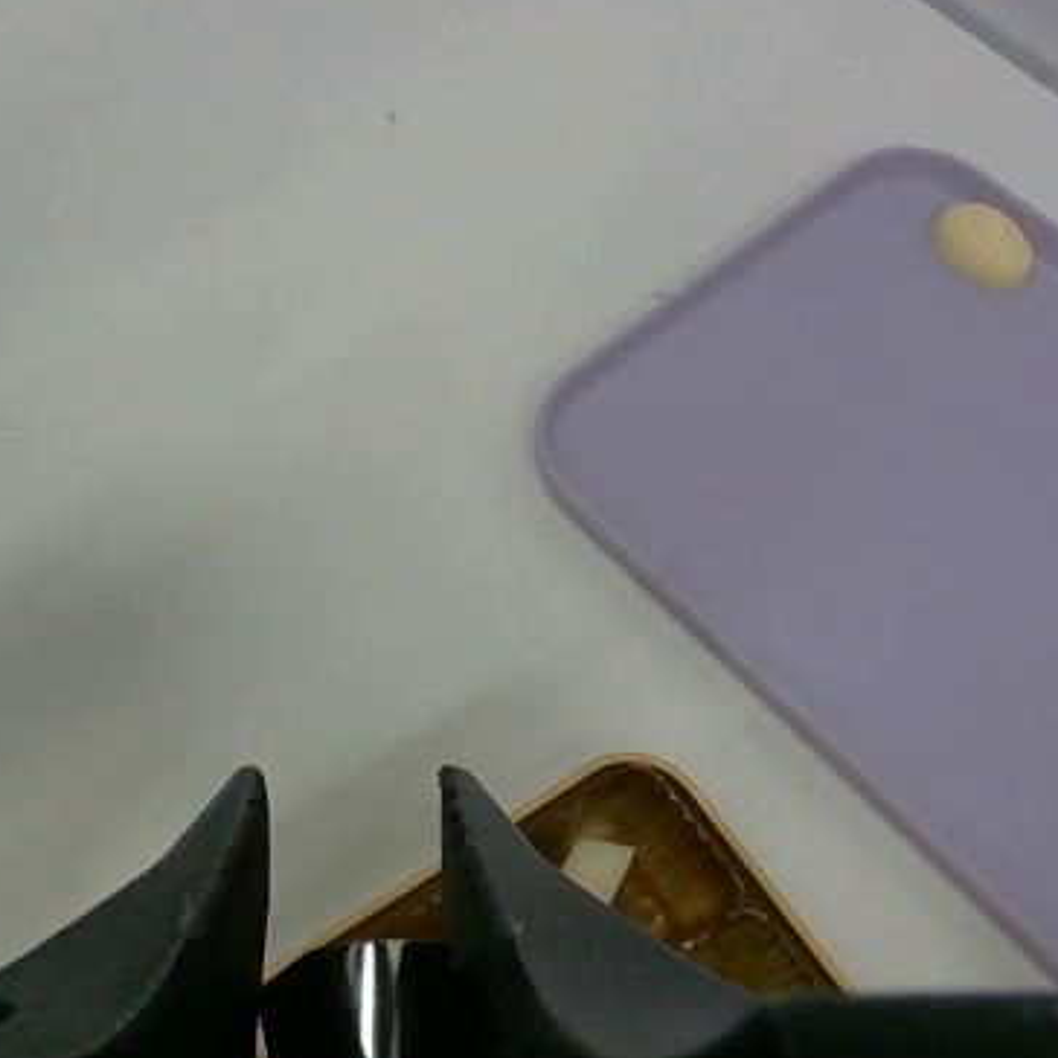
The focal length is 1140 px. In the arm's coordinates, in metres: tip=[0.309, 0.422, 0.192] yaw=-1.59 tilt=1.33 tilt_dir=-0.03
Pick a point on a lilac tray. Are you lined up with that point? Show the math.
Lilac tray: pixel (989, 527)
Spot straight below the gripper: (333, 1005)
Error right in the image: about 0.215 m
Error up in the image: about 0.148 m
Image right, in the arm's axes = (cos(yaw), sin(yaw)) = (cos(-1.59), sin(-1.59)) = (-0.019, -1.000)
Image up, in the arm's axes = (-sin(yaw), cos(yaw)) = (1.000, -0.019)
Move = error right * image right + error up * image up = 0.215 * (-0.019, -1.000) + 0.148 * (1.000, -0.019) = (0.144, -0.218) m
Target = tip + move = (0.309, 0.422) + (0.144, -0.218) = (0.453, 0.204) m
Length of the move = sqrt(0.144^2 + (-0.218)^2) = 0.261 m
Lined up (within 0.02 m)? 0.261 >= 0.02, so no
